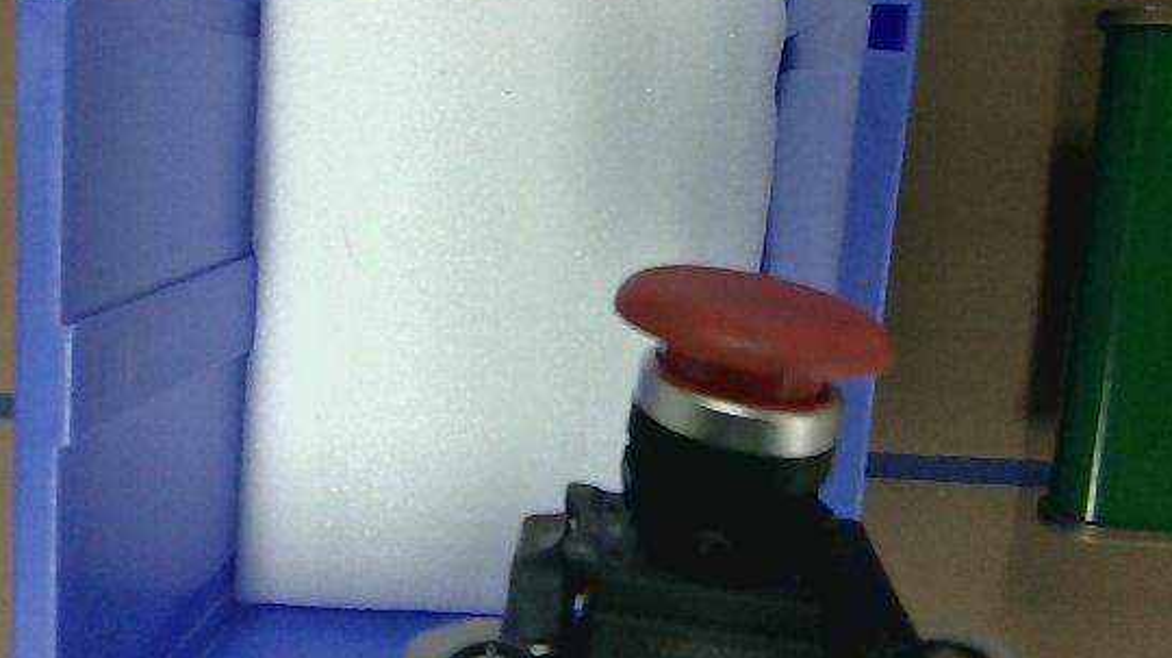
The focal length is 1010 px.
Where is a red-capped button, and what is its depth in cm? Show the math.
Pixel: (749, 339)
Edges: (620, 312), (888, 366)
Size in pixels = √((888 - 620)² + (366 - 312)²) = 273 px
Real size ≈ 4.3 cm
Distance = focal length × real size / size in pixels = 1010 × 4.3 / 273 = 15.9 cm
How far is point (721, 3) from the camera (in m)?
0.328
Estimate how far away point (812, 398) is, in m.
0.154
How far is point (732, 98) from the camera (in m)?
0.331
